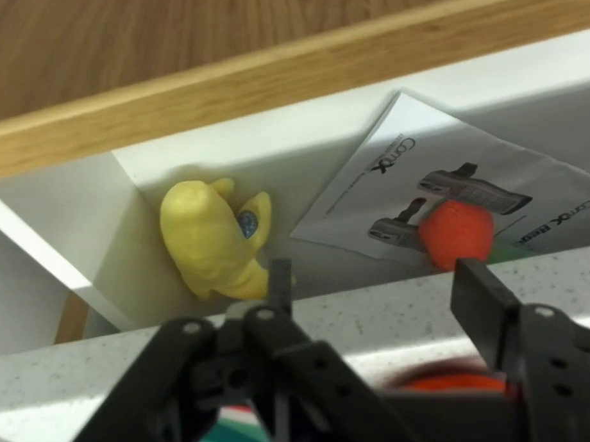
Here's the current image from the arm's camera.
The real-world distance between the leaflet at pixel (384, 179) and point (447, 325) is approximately 164 mm.
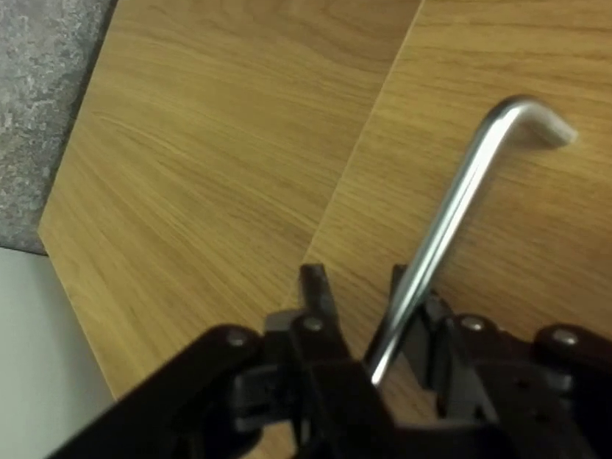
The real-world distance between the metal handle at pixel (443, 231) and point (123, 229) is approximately 385 mm.
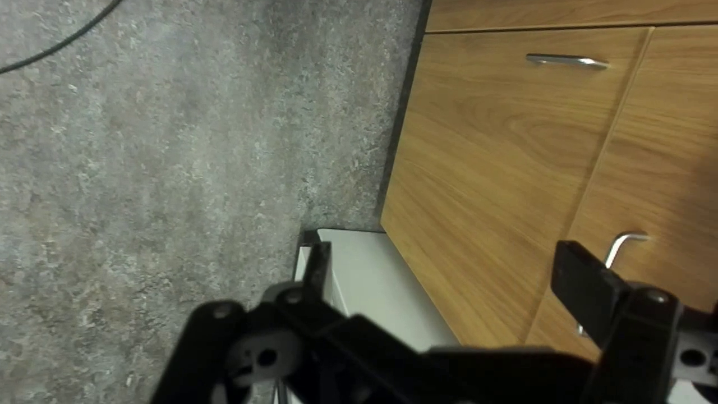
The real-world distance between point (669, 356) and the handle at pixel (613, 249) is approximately 301 mm.
